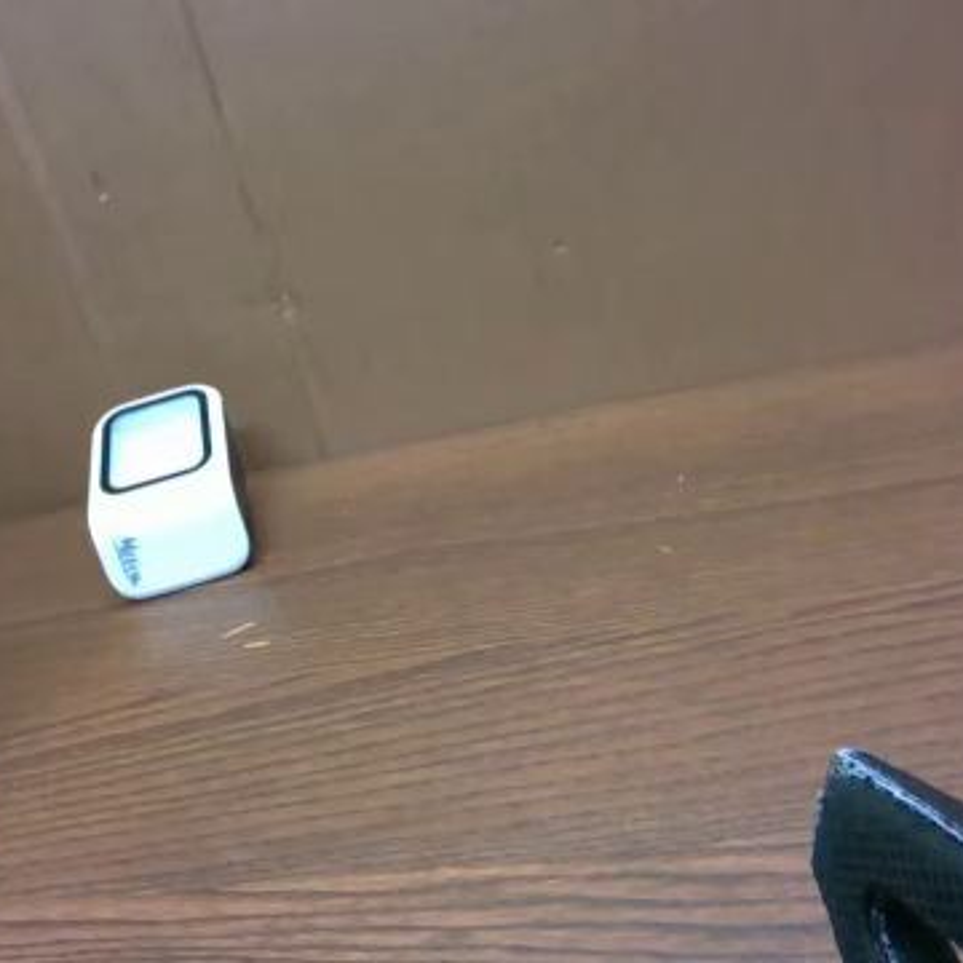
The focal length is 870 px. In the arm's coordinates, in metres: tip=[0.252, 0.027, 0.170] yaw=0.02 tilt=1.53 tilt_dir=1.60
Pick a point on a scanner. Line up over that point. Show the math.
Scanner: at (164, 493)
Where the gripper would land: below the picture
Gap right in the picture ≈ -0.176 m
Gap up in the picture ≈ 0.388 m
Picture right, in the arm's axes = (cos(yaw), sin(yaw)) = (cos(0.02), sin(0.02)) = (1.000, 0.020)
Picture up, in the arm's axes = (-sin(yaw), cos(yaw)) = (-0.020, 1.000)
Move = gap right × picture right + gap up × picture up = -0.176 × (1.000, 0.020) + 0.388 × (-0.020, 1.000) = (-0.184, 0.384) m
New position = tip + move = (0.252, 0.027) + (-0.184, 0.384) = (0.068, 0.411) m
Length of the move = √((-0.184)² + 0.384²) = 0.426 m
Lined up before moving (within 0.02 m)? 0.426 ≥ 0.02, so no
